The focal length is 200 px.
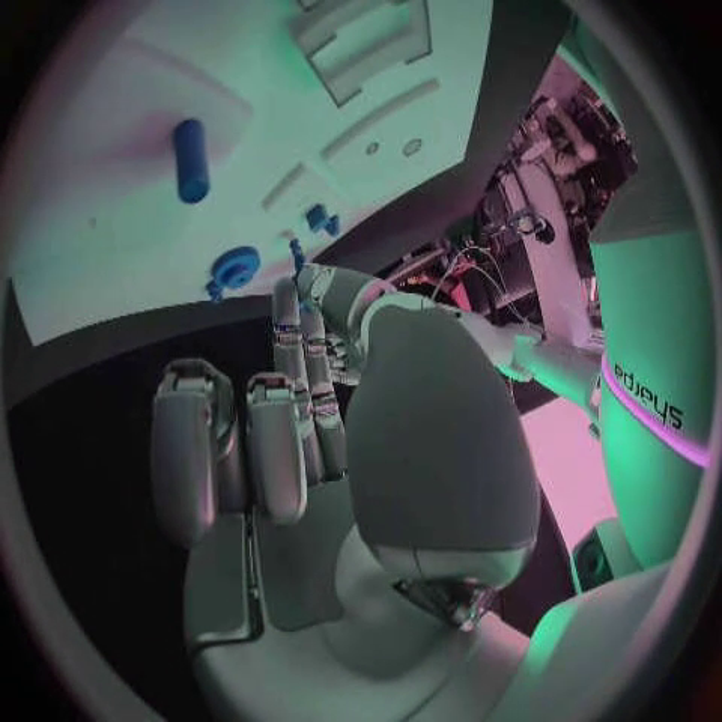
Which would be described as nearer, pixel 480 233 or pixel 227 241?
pixel 227 241

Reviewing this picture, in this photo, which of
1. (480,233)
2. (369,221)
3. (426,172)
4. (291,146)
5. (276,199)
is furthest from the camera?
(480,233)

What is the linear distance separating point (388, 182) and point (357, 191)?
0.046 metres

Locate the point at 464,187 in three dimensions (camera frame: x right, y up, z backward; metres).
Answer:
(0.214, 0.275, -0.310)

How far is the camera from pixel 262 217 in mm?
173

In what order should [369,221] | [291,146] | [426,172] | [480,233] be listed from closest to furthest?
[291,146], [426,172], [369,221], [480,233]

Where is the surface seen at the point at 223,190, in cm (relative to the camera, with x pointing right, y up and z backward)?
(-10.3, 10.6, -11.5)

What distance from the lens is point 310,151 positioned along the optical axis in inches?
5.08

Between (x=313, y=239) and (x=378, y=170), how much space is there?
5.04 inches

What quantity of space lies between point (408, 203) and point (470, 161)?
0.120m

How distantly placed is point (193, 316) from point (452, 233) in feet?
2.481

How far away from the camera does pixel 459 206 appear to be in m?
0.407

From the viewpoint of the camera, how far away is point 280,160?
0.123m

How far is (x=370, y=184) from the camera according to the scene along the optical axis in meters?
0.206

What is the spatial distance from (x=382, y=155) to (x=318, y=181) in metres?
0.069

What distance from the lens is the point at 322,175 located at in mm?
160

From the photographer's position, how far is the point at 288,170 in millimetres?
137

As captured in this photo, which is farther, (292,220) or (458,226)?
(458,226)

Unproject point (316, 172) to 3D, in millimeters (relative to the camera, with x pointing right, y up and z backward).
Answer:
(-36, 139, -153)

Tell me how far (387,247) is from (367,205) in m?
0.240

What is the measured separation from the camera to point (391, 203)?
279mm

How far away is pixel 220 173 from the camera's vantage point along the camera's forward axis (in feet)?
0.329

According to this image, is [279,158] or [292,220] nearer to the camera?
[279,158]
